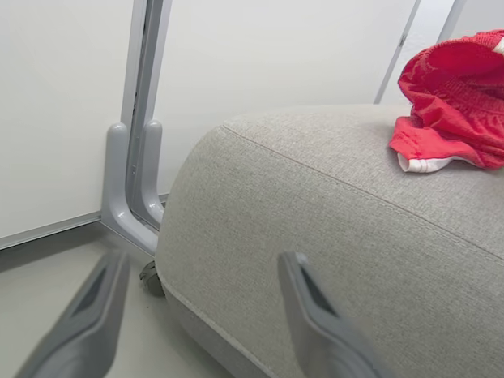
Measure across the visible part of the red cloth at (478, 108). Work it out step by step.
Real span ≈ 12.3 cm
Edge pixels: (476, 35), (481, 167)
Apparent span = √((481 - 476)² + (167 - 35)²) = 132 px
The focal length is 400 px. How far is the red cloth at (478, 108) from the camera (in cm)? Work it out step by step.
Depth = focal length · real span / apparent span = 400 · 12.3 / 132 = 37.3 cm
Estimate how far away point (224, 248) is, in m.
0.427
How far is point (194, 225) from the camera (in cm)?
45.6
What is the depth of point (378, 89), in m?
1.372
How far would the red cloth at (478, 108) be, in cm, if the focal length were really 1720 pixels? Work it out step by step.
Depth = focal length · real span / apparent span = 1720 · 12.3 / 132 = 160.3 cm
